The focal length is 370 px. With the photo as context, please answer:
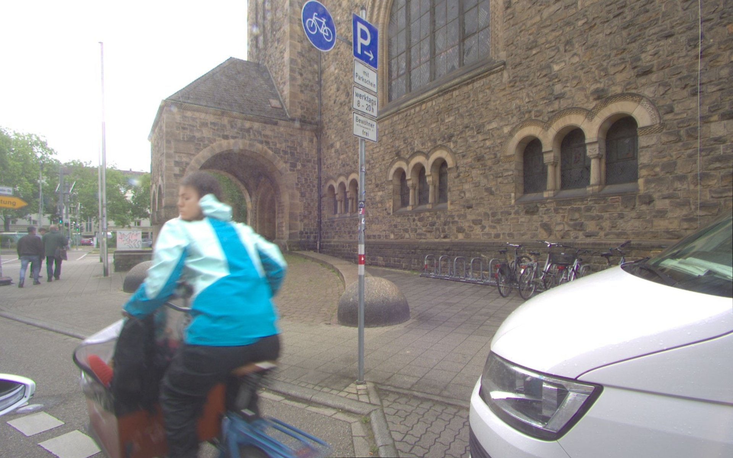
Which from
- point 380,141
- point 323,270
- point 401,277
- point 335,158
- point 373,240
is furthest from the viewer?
point 335,158

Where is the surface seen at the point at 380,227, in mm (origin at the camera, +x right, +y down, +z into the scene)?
(531, -333, 15151)

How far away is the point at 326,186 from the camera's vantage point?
1892 centimetres

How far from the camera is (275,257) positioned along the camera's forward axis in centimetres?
174

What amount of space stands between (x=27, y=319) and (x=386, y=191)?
11.1 meters

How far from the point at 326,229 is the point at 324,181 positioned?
2418 millimetres

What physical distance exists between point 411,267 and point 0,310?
10810 millimetres

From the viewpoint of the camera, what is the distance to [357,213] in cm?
1696

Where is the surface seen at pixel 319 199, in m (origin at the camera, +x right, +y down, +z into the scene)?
(-2.42, -1.78, 19.24)

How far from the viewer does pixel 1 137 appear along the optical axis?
54.6 metres

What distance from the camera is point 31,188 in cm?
7257

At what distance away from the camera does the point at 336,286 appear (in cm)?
995

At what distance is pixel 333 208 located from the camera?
18971 millimetres

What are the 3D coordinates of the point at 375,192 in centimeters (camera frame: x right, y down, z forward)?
(37, -169, 1537)

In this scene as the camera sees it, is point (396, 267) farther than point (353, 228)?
No

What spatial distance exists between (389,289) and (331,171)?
42.7 feet

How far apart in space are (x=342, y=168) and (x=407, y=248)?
595cm

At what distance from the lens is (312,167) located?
62.9 ft

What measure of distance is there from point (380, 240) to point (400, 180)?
2414mm

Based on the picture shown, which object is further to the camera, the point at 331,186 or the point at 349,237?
the point at 331,186

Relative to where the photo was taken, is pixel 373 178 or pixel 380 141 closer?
pixel 380 141

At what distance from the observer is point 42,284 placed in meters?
11.1

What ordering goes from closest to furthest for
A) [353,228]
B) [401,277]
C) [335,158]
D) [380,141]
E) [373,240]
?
1. [380,141]
2. [401,277]
3. [373,240]
4. [353,228]
5. [335,158]
